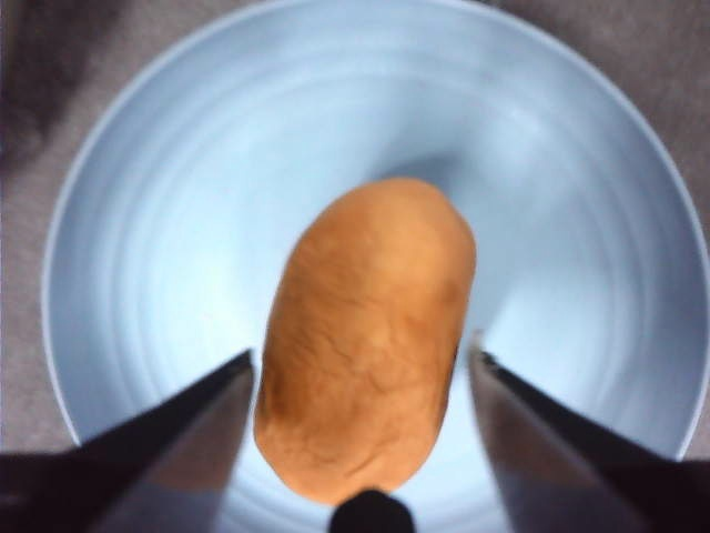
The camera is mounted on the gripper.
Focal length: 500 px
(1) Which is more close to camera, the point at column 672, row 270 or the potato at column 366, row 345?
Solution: potato at column 366, row 345
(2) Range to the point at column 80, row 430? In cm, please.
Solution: 16.6
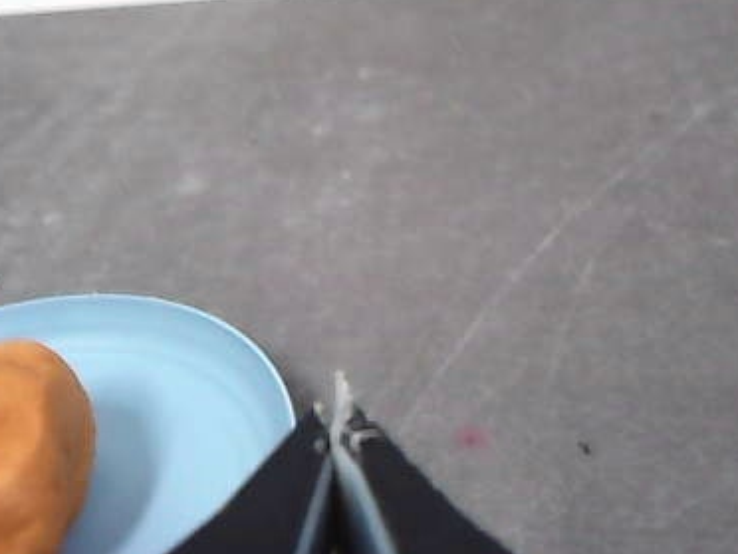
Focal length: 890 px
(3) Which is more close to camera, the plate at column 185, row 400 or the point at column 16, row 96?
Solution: plate at column 185, row 400
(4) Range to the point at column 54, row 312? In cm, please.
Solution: 35.7
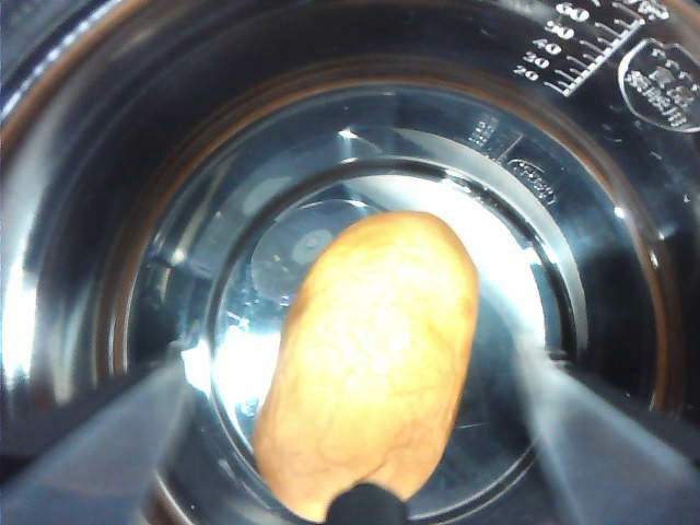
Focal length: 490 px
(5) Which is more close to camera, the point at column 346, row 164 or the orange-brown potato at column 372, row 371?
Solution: orange-brown potato at column 372, row 371
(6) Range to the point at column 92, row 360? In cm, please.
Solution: 14.3
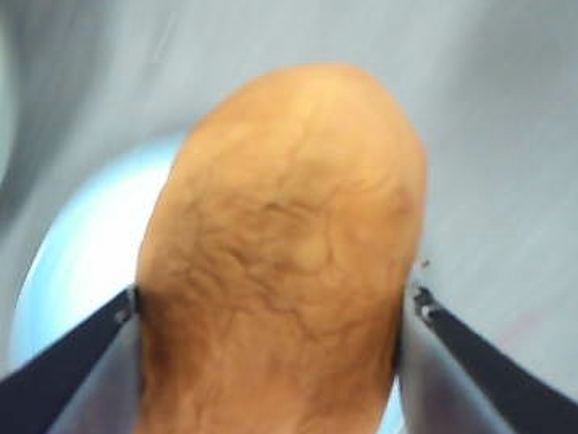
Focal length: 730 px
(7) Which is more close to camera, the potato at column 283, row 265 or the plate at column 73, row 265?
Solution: potato
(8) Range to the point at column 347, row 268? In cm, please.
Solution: 11.6
